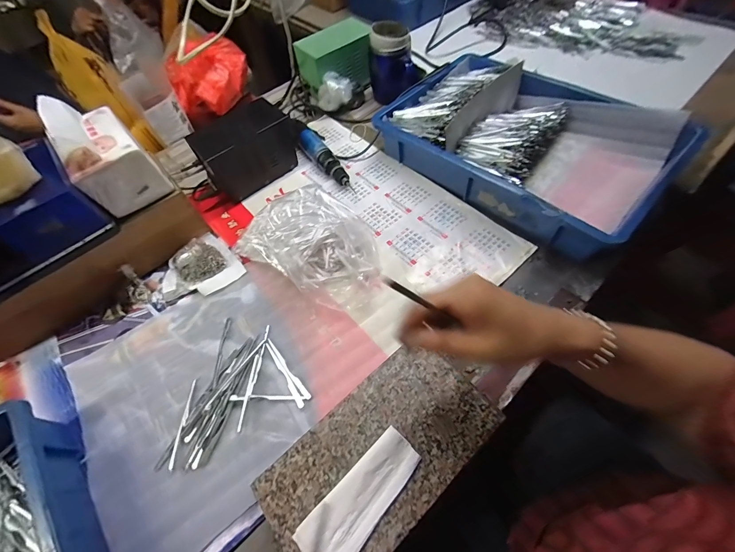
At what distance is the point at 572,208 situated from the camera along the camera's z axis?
506 mm

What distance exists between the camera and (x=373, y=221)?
0.54 m

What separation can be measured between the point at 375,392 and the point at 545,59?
0.96 m

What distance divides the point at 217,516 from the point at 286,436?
0.336 feet

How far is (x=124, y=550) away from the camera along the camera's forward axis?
328 millimetres

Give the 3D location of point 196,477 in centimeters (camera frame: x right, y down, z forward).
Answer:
(-19.6, 23.1, 35.6)

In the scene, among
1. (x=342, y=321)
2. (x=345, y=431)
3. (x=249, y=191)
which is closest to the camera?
(x=345, y=431)

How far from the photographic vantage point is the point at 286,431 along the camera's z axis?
37.3cm

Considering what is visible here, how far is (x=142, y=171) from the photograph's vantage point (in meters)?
0.43

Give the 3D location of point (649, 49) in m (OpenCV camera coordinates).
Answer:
(0.688, -0.551, 0.757)

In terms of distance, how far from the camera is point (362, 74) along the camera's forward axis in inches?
28.57

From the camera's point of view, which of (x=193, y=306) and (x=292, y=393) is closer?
(x=292, y=393)

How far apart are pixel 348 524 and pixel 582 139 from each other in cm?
69.0

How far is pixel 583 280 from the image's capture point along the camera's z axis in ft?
1.41

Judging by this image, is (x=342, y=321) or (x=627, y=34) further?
(x=627, y=34)

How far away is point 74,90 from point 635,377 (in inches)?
40.98

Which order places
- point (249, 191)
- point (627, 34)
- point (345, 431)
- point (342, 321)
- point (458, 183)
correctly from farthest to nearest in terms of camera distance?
point (627, 34)
point (249, 191)
point (458, 183)
point (342, 321)
point (345, 431)

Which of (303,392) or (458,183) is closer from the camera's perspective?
(303,392)

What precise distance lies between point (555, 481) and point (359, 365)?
295mm

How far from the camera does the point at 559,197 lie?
1.711 ft

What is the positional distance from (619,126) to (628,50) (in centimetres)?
42.3

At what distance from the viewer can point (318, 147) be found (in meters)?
0.59

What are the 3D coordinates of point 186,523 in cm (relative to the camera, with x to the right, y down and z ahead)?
(-19.5, 26.7, 33.5)
